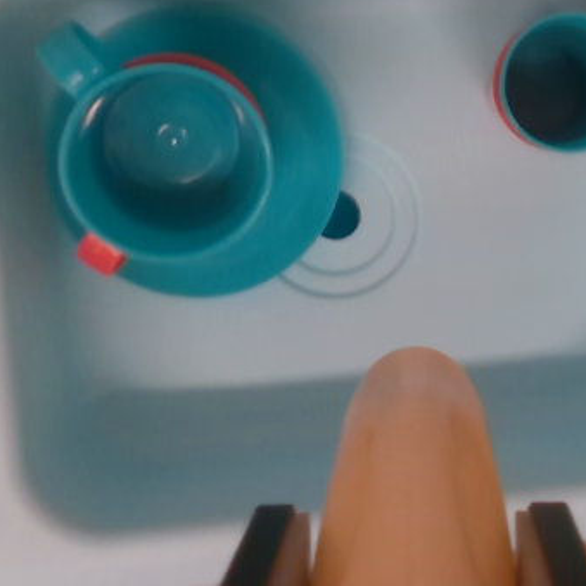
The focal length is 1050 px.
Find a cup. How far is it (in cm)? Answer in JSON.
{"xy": [165, 149], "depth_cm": 34.0}
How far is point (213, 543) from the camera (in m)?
0.33
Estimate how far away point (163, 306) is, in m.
0.37
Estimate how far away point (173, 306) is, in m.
0.37
